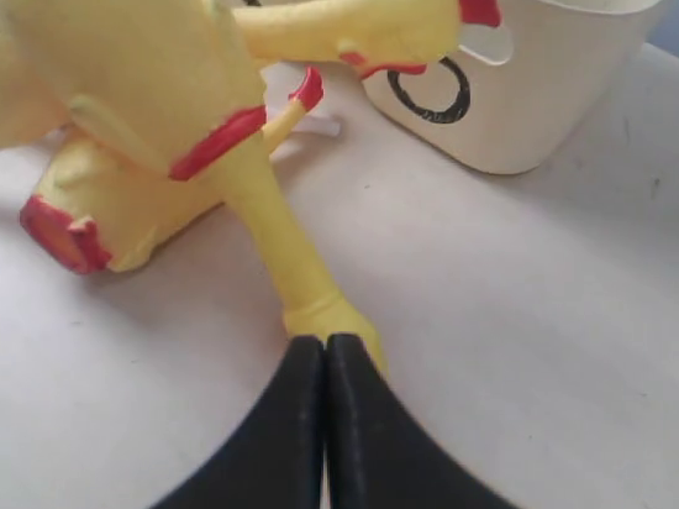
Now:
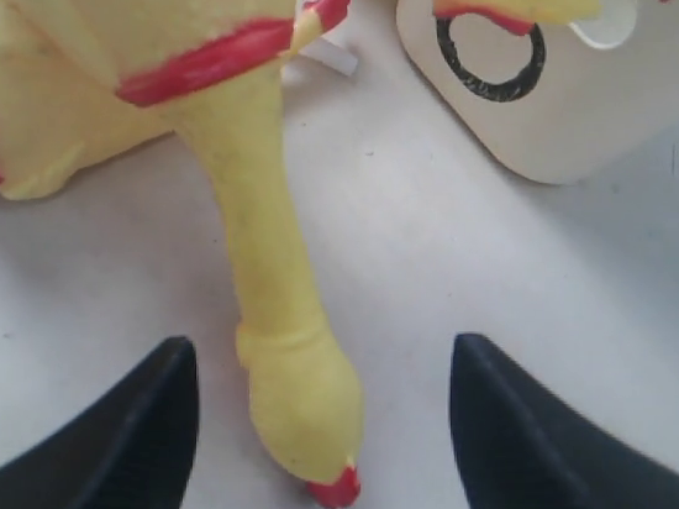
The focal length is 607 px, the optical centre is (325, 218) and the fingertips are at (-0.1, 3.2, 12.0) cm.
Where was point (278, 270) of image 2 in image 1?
[296, 262]
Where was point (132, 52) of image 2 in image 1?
[173, 148]
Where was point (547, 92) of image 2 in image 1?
[482, 105]
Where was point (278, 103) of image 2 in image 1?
[267, 157]
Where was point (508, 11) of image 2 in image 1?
[402, 63]
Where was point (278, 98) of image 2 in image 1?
[266, 154]
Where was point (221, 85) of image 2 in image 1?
[227, 154]
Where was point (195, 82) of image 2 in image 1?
[211, 156]
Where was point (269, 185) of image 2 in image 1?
[274, 207]
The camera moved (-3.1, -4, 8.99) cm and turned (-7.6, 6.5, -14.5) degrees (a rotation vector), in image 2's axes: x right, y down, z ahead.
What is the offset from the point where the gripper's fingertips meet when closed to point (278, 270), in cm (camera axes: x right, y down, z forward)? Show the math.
Same point in image 1: (296, 262)
Lens distortion: small
Without the rotation = (296, 262) rotated by (7.6, -6.5, 14.5) degrees = (227, 165)
Shift in y = 165 - 270 = -105 px
Pixels from centre = 165 - 218 = -53 px
Depth = (focal length · move down - pixels from centre · move ahead) / shift = (607 · (-4) - (-53) · 8.99) / (-105) = (-2428 - (-476.47)) / (-105) = -1951.53 / (-105) = 18.6 cm
Right of the camera = (x - centre x) · depth / focal length = (278 - 325) · 18.6 / 607 = -1.4 cm
Down from the camera = (y - centre y) · depth / focal length = (270 - 218) · 18.6 / 607 = 1.6 cm
Offset = (right, down, depth) - fingertips = (-1.4, 1.6, 18.6) - (-0.1, 3.2, 12.0) = (-1.3, -1.6, 6.6) cm
If I closed now, would that point be between the fingertips? no
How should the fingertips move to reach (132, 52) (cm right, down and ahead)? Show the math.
Same point in image 1: (173, 148)
Lens distortion: small
Without the rotation = (173, 148) rotated by (7.6, -6.5, 14.5) degrees = (127, 14)
Shift in y = 14 - 52 = -38 px
Pixels from centre = 14 - 218 = -204 px
Depth = (focal length · move down - pixels from centre · move ahead) / shift = (607 · (-4) - (-204) · 8.99) / (-38) = (-2428 - (-1833.96)) / (-38) = -594.04 / (-38) = 15.6 cm
Right of the camera = (x - centre x) · depth / focal length = (132 - 325) · 15.6 / 607 = -5.0 cm
Down from the camera = (y - centre y) · depth / focal length = (52 - 218) · 15.6 / 607 = -4.3 cm
Offset = (right, down, depth) - fingertips = (-5.0, -4.3, 15.6) - (-0.1, 3.2, 12.0) = (-4.9, -7.5, 3.6) cm
If I closed now, would that point be between the fingertips? no
